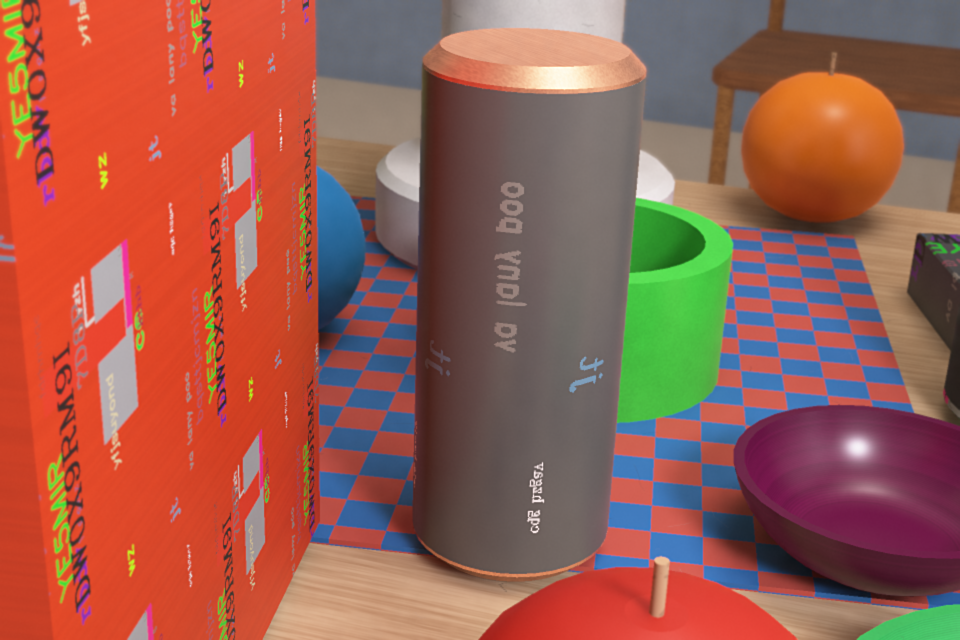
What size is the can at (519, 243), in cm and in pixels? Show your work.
Actual size ≈ 13.8 cm
Edge pixels: (491, 579), (537, 29)
Size in pixels = √((537 − 491)² + (579 − 29)²) = 552 px
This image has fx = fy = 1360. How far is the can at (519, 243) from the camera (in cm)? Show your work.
Distance from the camera = focal length × actual size ÷ size in pixels = 1360 × 13.8 ÷ 552 = 34.0 cm
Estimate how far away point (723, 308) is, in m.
0.454
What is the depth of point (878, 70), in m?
2.214
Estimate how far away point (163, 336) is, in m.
0.238
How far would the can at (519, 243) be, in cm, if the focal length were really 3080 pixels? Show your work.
Distance from the camera = focal length × actual size ÷ size in pixels = 3080 × 13.8 ÷ 552 = 77.0 cm
